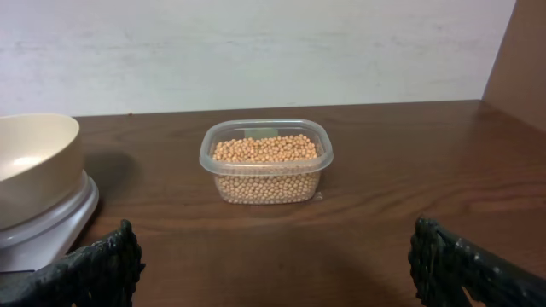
Question: Between point (x=147, y=284) and point (x=317, y=32), which is at greater depth?
Answer: point (x=317, y=32)

Question: Between point (x=486, y=148) and point (x=483, y=193), which is at greater depth?
Answer: point (x=486, y=148)

Question: Between point (x=374, y=138) and point (x=182, y=210), which is at greater depth?
Answer: point (x=374, y=138)

Question: Straight-line distance, point (x=147, y=284) to point (x=80, y=87)? (Unit: cm)
Answer: 47.3 cm

Question: From the camera, how far is point (x=80, y=87)? (Unit: cm)
Answer: 55.4 cm

Question: how far point (x=483, y=193) from point (x=182, y=210)
(Unit: cm)
Answer: 39.0 cm

Question: How far would I have to move to get from point (x=374, y=138) to point (x=486, y=148) in a straight line? (Unit: cm)
Answer: 17.9 cm

